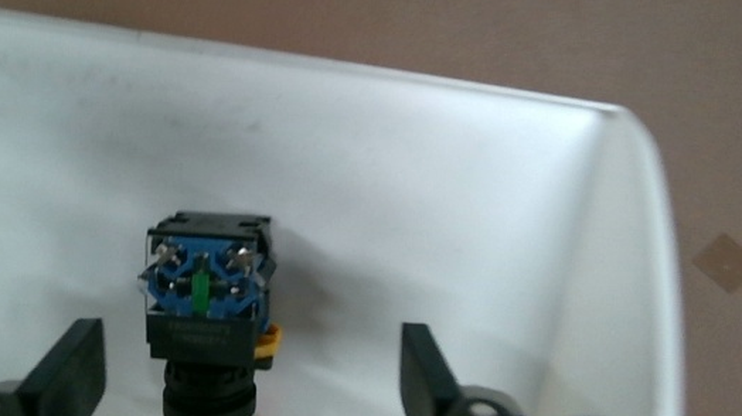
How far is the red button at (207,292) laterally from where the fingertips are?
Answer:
1.4 cm to the left
